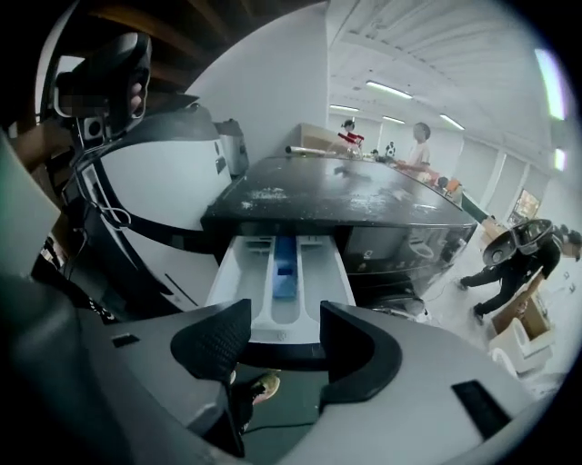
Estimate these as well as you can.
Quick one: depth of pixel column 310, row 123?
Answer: 119.0 cm.
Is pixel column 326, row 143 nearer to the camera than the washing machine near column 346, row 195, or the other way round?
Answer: The washing machine near column 346, row 195.
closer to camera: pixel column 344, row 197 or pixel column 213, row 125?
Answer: Pixel column 344, row 197.
